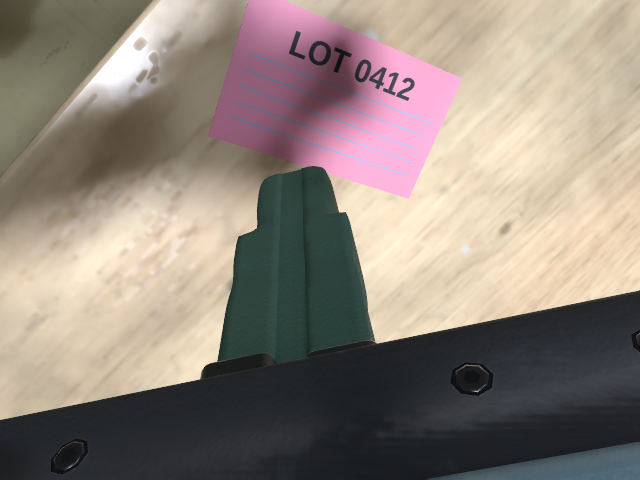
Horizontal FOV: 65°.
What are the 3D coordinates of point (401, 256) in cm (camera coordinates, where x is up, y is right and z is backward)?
(-1.1, 5.3, -33.1)

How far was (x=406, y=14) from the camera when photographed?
268mm

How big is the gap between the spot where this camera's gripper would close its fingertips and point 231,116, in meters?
0.131

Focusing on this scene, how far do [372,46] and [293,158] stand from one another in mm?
73

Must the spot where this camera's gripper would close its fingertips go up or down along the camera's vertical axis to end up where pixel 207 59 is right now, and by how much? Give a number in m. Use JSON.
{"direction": "up", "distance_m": 0.078}

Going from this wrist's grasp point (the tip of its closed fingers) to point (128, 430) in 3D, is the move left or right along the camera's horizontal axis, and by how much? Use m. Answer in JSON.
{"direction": "left", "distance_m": 0.019}

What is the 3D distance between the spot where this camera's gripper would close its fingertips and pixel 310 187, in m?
0.019

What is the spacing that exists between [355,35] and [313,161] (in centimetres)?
7.0

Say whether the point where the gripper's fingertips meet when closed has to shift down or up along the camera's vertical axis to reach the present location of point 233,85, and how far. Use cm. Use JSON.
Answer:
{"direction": "up", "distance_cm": 6.7}

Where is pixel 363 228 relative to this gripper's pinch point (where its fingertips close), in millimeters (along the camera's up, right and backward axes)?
(-5, 33, -163)

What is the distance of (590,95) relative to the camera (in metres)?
0.318

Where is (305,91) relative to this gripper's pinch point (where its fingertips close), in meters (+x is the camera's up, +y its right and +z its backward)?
(0.067, -0.002, -0.118)

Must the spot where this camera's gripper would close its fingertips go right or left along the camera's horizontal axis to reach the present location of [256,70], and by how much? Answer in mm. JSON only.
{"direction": "left", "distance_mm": 27}

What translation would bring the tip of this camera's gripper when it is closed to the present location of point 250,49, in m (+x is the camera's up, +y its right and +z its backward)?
(0.084, -0.029, -0.102)

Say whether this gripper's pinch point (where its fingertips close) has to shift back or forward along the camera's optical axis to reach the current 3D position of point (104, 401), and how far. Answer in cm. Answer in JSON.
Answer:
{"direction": "back", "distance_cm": 8.2}

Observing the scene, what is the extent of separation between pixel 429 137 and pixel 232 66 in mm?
121

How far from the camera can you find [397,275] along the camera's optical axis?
13.25 inches

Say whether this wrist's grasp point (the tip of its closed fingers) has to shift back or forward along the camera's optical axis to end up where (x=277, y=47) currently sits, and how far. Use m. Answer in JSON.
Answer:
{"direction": "forward", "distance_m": 0.105}

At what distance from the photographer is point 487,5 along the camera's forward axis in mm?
277

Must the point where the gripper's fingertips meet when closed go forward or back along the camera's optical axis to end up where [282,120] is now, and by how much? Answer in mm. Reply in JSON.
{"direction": "forward", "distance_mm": 121}
